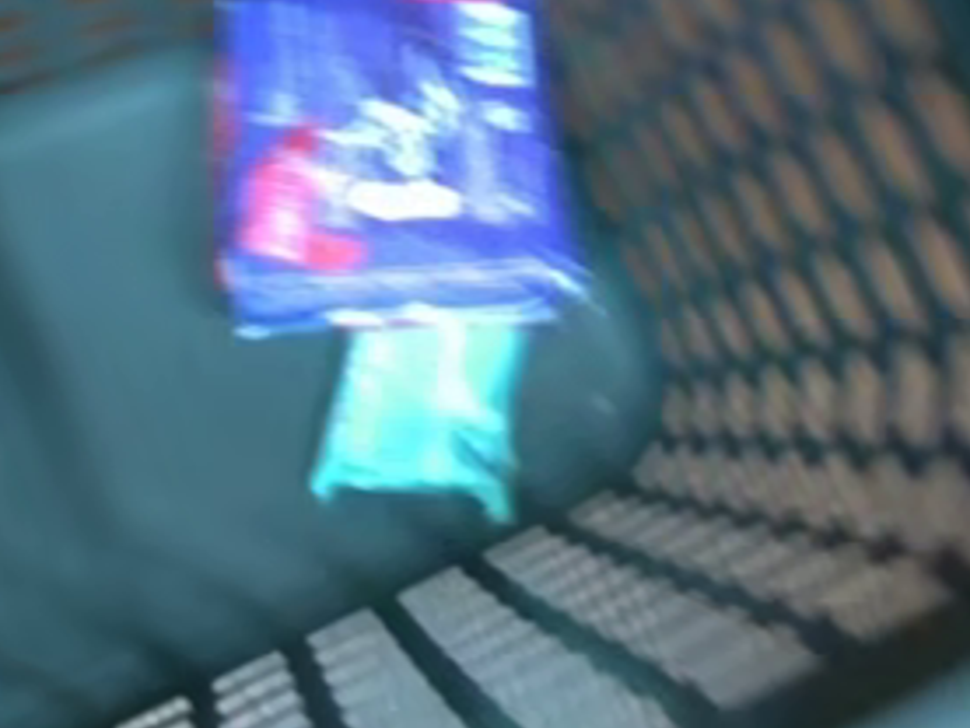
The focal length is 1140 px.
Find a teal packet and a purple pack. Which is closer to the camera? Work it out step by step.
Teal packet: pixel (418, 435), depth ≈ 42.7 cm
Purple pack: pixel (393, 222), depth ≈ 38.6 cm
Depths: 38.6 < 42.7
Answer: purple pack
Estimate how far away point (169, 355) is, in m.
0.439
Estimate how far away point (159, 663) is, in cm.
41.8
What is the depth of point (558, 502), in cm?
45.0
